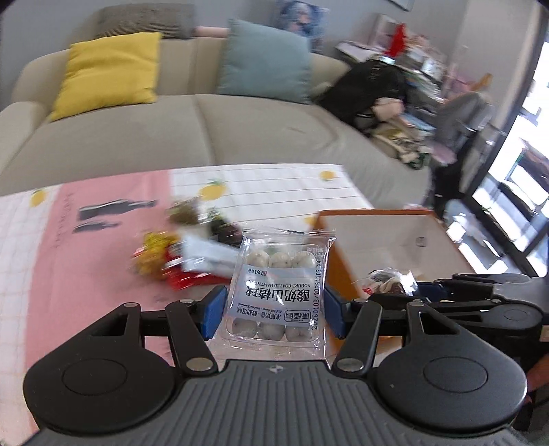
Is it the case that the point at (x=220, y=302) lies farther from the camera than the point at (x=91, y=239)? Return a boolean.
false
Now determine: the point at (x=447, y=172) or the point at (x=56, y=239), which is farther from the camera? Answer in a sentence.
The point at (x=447, y=172) is the farther one.
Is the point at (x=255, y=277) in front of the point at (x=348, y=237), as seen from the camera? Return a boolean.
true
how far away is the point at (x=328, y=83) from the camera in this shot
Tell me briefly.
Depth: 1.108m.
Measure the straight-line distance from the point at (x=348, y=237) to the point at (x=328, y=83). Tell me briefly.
Approximately 1.002m.
